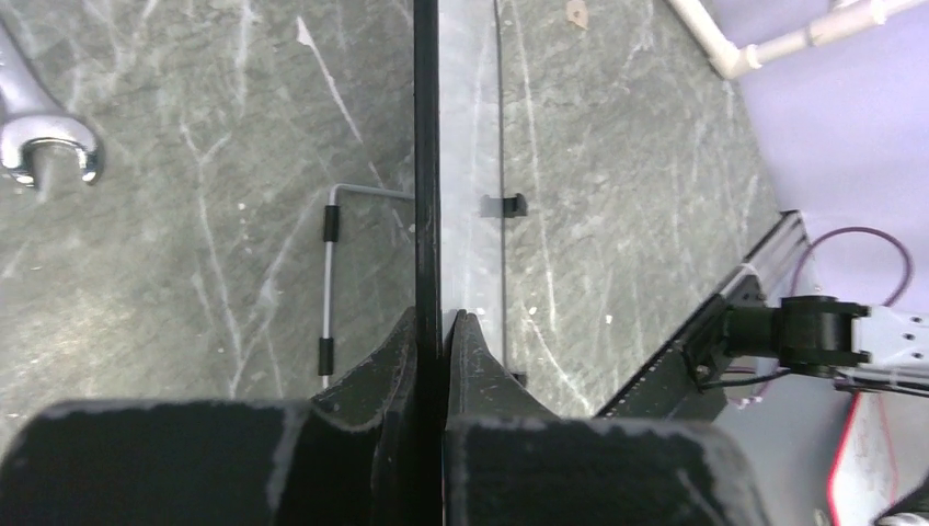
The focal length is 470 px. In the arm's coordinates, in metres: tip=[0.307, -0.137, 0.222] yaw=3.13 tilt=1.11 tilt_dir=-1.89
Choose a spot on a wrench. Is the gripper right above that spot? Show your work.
Wrench: at (39, 125)
Spot straight below the gripper: (294, 324)
Gap right in the picture ≈ -0.145 m
Gap up in the picture ≈ 0.107 m
Picture right, in the arm's axes = (cos(yaw), sin(yaw)) = (cos(3.13), sin(3.13)) = (-1.000, 0.012)
Picture up, in the arm's axes = (-sin(yaw), cos(yaw)) = (-0.012, -1.000)
Move = gap right * picture right + gap up * picture up = -0.145 * (-1.000, 0.012) + 0.107 * (-0.012, -1.000) = (0.144, -0.109) m
Target = tip + move = (0.307, -0.137) + (0.144, -0.109) = (0.451, -0.246) m
Distance to move = sqrt(0.144^2 + (-0.109)^2) = 0.181 m
Lined up (within 0.02 m)? 0.181 >= 0.02, so no
